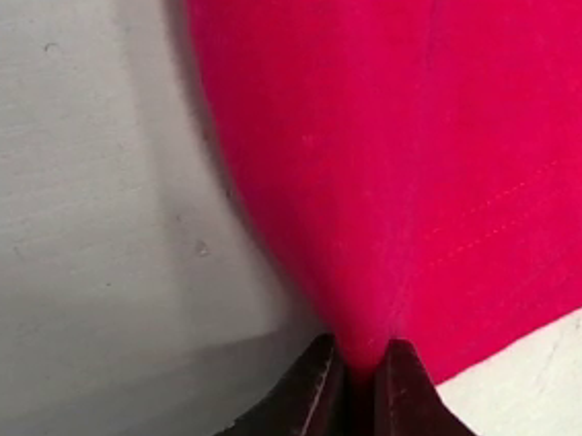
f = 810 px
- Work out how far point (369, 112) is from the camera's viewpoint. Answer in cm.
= 12.9
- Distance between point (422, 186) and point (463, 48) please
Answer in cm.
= 2.6
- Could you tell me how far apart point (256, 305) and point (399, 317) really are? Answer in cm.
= 2.9
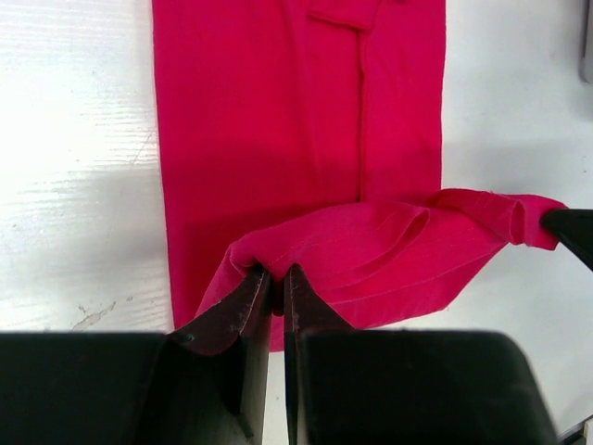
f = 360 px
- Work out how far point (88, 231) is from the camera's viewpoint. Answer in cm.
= 20.9
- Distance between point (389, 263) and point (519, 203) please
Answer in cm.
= 8.5
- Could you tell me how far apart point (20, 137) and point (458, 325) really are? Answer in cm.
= 37.6
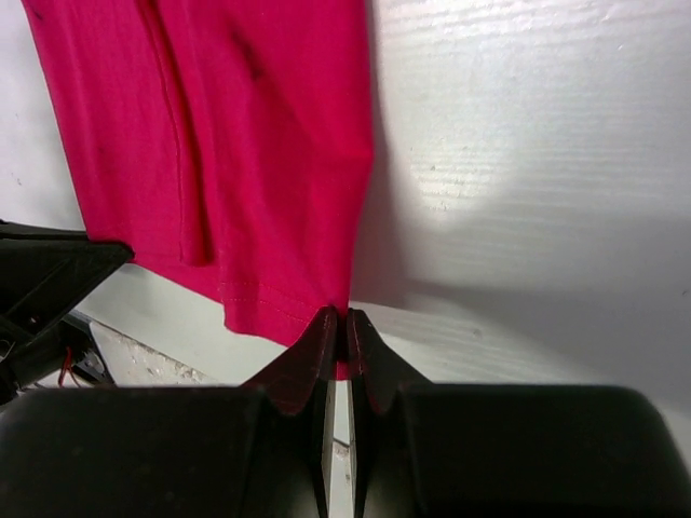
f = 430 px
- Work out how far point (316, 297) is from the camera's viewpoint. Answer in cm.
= 16.5
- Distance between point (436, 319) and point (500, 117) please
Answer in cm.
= 7.3
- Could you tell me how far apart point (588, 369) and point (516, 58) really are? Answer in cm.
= 9.0
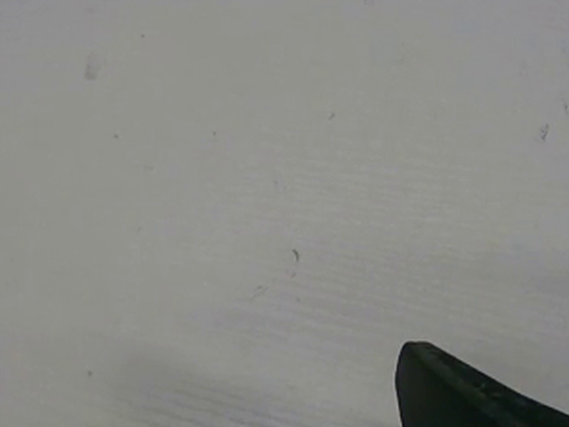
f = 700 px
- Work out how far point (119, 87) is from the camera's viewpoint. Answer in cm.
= 26.9
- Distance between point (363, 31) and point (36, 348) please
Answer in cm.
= 16.4
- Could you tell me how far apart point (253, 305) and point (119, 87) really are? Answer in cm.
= 10.7
